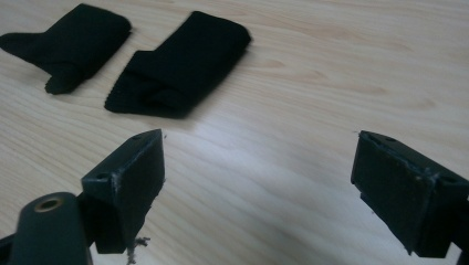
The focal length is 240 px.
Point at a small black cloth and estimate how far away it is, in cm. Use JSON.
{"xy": [69, 51], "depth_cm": 21.9}
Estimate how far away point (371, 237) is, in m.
0.133
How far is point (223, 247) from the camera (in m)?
0.139
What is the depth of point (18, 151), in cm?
19.3
